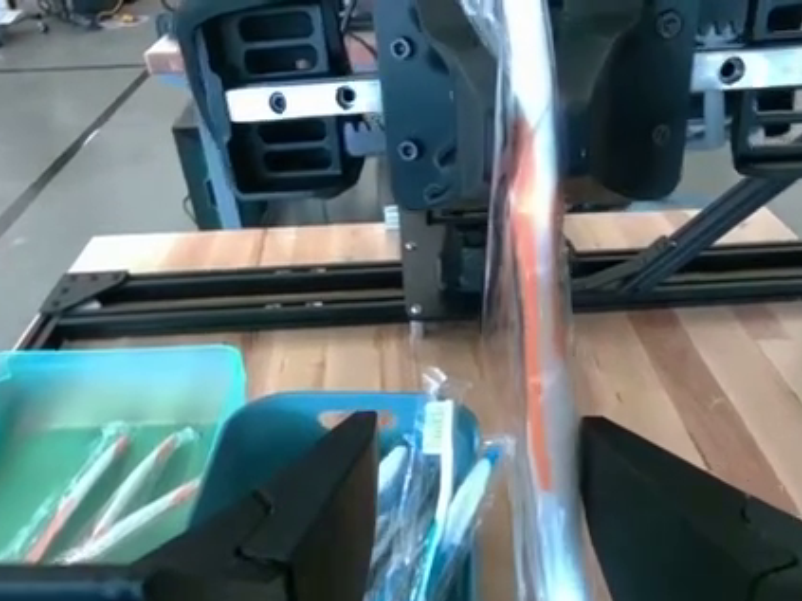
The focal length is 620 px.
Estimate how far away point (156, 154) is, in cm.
314.4
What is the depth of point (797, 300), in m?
0.565
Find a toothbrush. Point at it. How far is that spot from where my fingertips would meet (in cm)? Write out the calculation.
Where the fingertips would meet: pixel (479, 454), depth ≈ 11.0 cm
Toothbrush: pixel (139, 482), depth ≈ 39.8 cm
Ahead = object depth - fingertip depth = 39.8 - 11.0 = 28.8 cm
Right of the fingertips ≈ -19.5 cm
Down from the fingertips ≈ 6.9 cm
Total distance = √(ahead² + right² + down²) = √(28.8² + (-19.5)² + 6.9²) = 35.5 cm
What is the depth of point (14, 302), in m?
2.130
